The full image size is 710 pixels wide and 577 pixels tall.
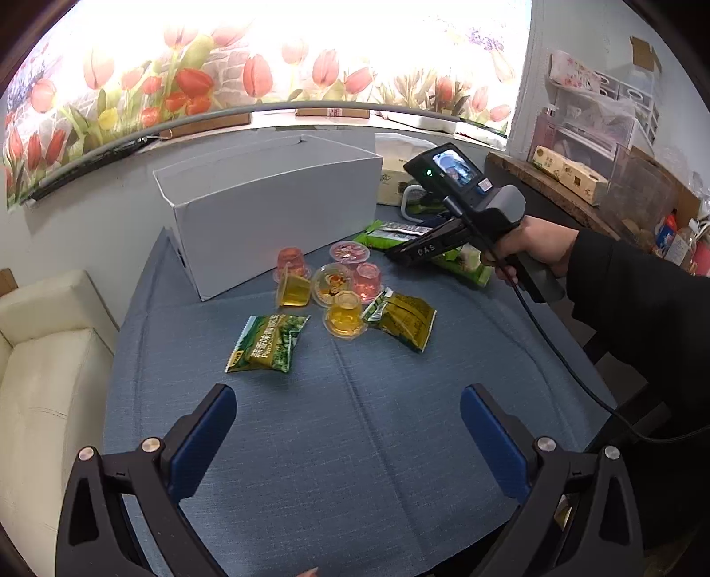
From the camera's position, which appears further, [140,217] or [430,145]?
[140,217]

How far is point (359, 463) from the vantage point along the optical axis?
0.596ft

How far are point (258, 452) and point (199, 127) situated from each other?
0.662 m

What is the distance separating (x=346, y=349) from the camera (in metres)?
0.256

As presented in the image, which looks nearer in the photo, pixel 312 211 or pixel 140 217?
pixel 312 211

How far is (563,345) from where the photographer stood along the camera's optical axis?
11.10 inches

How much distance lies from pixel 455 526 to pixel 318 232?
14.03 inches

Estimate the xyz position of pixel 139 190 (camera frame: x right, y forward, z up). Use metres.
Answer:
(-0.499, 0.454, 0.276)

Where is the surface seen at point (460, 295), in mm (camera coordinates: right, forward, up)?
(139, 327, 15)

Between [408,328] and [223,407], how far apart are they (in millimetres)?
194

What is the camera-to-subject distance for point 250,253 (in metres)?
0.291

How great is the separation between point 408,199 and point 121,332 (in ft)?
1.539

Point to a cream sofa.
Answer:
(40,364)

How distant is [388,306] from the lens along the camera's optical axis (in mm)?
269

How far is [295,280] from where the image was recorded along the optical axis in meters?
0.275

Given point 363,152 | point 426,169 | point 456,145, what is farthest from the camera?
point 456,145

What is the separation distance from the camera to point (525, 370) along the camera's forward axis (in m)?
0.251

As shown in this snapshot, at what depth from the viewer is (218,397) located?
3.66 inches
